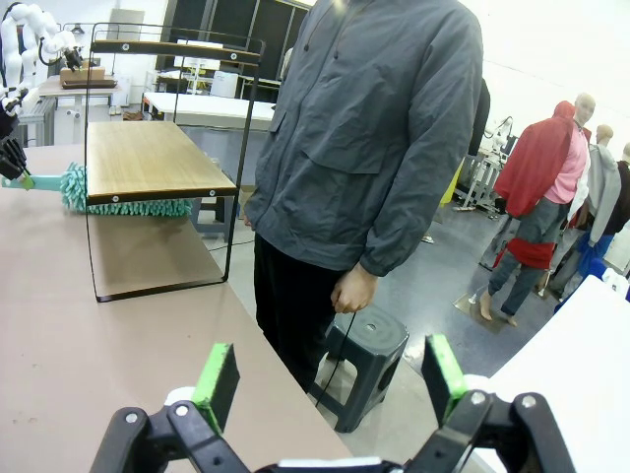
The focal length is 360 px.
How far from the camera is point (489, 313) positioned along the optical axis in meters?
2.238

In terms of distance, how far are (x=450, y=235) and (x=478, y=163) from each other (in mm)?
1741

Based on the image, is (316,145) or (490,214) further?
(490,214)

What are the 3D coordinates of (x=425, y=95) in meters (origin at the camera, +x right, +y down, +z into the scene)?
(0.176, -0.242, 0.513)

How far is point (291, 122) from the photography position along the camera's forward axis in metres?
0.685

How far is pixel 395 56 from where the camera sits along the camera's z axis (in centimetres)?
51.4

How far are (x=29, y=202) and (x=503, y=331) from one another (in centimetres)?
258.4

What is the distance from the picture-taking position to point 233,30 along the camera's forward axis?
5.589m

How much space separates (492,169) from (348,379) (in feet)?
14.008

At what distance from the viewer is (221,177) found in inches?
19.59

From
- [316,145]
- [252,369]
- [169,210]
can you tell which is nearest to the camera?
[252,369]

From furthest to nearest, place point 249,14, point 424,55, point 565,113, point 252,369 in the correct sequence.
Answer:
1. point 249,14
2. point 565,113
3. point 424,55
4. point 252,369

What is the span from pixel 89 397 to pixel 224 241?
6.747ft

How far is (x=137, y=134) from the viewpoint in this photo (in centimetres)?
60.6

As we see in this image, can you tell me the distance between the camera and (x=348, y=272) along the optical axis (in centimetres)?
68.6

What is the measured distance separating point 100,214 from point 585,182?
8.026ft

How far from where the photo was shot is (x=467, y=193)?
15.802 ft

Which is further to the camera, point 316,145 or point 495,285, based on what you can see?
point 495,285

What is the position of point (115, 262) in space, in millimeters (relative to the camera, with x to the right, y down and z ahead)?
(-329, 26, 520)

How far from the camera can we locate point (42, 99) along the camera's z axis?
1975mm

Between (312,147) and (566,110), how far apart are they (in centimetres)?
242.3

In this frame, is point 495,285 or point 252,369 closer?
point 252,369

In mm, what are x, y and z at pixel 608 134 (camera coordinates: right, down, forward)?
(2468, -941, 2125)
